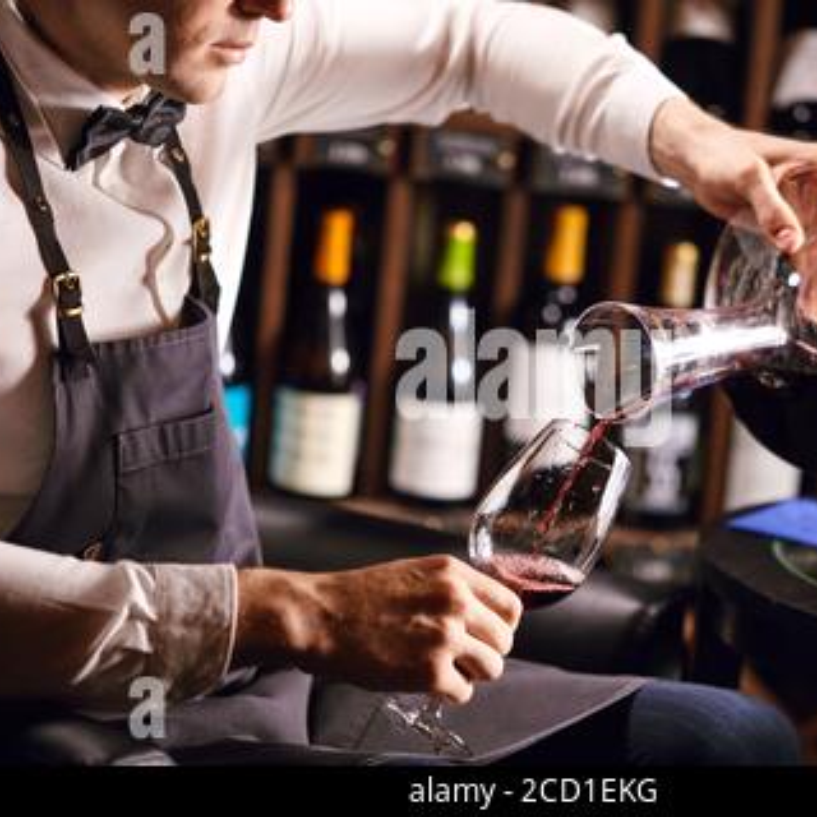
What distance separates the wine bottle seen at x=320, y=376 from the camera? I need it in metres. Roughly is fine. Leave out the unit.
3.0
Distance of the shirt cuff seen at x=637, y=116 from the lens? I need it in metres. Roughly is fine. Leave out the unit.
2.1
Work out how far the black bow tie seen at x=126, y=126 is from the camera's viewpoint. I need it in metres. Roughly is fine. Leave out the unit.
1.8
